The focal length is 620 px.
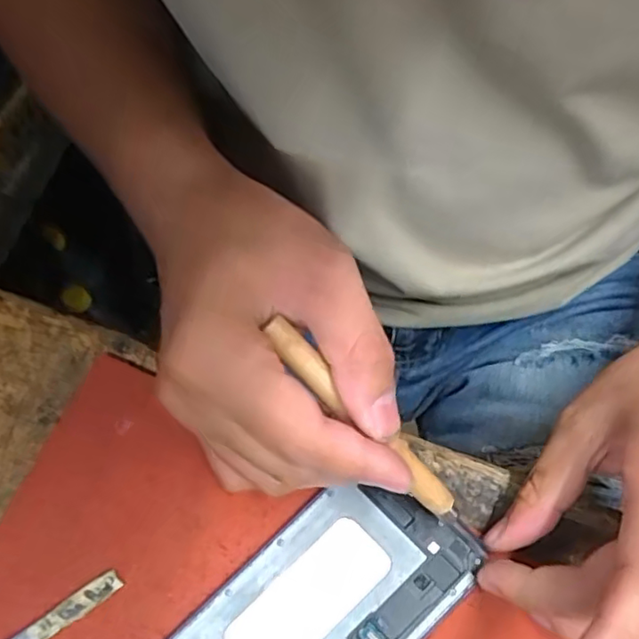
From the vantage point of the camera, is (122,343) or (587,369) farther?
(587,369)

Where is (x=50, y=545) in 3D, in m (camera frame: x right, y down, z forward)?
(-0.117, 0.102, 0.261)

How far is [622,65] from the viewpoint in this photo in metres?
0.271

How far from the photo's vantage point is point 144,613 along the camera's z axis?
245mm

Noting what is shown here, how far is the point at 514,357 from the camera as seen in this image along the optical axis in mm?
394

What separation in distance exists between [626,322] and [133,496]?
31.3 centimetres

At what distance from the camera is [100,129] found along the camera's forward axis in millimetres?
302

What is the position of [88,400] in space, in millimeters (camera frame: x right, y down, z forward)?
(-106, 42, 290)

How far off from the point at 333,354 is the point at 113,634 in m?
0.154

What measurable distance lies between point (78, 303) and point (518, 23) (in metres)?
0.634

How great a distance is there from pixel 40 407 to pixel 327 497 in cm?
14.5

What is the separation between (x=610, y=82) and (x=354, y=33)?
0.108 m

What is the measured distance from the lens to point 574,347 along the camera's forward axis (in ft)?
1.234

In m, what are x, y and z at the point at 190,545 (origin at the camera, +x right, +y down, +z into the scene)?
(-0.056, 0.100, 0.255)

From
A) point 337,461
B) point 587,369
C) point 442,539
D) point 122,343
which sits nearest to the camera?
point 337,461

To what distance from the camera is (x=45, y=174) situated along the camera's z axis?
58.2 cm

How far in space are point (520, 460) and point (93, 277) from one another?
0.672 metres

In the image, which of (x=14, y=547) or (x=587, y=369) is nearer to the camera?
(x=14, y=547)

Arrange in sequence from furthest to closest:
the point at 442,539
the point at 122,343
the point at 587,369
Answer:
the point at 587,369 → the point at 122,343 → the point at 442,539

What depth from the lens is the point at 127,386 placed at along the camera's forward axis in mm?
291

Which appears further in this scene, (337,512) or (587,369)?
(587,369)

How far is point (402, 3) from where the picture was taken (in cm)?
26.5

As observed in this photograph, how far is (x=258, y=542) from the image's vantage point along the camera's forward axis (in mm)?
254
